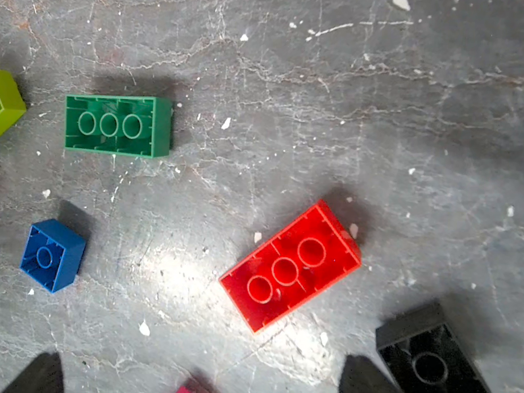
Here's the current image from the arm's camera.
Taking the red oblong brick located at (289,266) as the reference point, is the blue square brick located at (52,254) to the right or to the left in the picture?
Left
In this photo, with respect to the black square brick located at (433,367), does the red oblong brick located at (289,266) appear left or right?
Left
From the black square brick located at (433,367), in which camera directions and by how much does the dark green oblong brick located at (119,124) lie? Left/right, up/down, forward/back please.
Left 151 mm, up 104 mm, forward 56 mm
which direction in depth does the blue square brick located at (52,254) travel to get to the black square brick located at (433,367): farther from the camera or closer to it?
Closer
